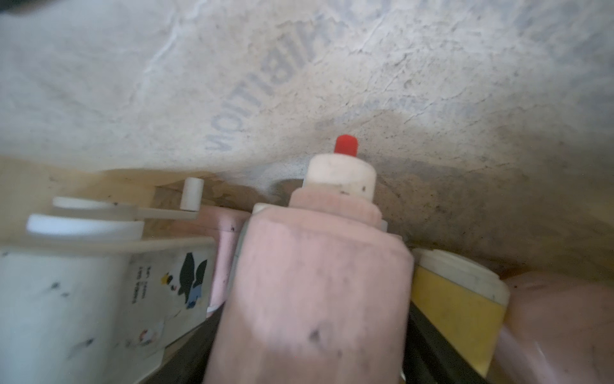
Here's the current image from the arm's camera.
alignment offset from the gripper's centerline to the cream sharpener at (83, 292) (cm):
8 to the left / 3 up
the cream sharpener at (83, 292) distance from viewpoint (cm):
7
